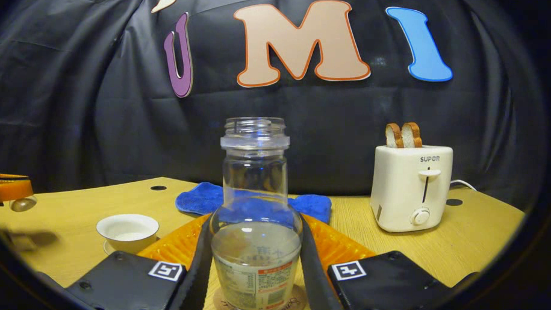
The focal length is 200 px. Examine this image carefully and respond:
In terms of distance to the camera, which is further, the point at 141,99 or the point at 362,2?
the point at 141,99

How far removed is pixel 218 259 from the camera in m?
0.110

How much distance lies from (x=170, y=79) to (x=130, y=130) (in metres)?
0.354

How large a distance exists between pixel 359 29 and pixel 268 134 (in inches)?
23.09

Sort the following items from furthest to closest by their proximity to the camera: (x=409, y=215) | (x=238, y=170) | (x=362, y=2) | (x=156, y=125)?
(x=156, y=125) > (x=362, y=2) > (x=409, y=215) > (x=238, y=170)

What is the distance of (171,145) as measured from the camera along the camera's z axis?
2.159 ft

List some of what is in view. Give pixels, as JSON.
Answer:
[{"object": "clear plastic water bottle", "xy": [256, 227]}]

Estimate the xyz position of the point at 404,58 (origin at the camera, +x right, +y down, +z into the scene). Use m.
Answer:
(0.401, -0.310, 0.415)

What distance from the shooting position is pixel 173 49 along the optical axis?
56.8cm

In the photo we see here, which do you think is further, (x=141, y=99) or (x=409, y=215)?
(x=141, y=99)

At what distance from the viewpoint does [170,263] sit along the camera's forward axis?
0.074 m

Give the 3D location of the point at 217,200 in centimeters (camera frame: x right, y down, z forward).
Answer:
(-13.2, 12.3, 42.2)

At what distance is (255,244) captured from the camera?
10.8 centimetres

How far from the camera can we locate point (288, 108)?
538 millimetres

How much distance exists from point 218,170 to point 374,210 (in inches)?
19.68

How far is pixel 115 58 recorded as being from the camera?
2.183 feet

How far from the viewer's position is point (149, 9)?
59.6 cm

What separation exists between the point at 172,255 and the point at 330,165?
1.668 feet
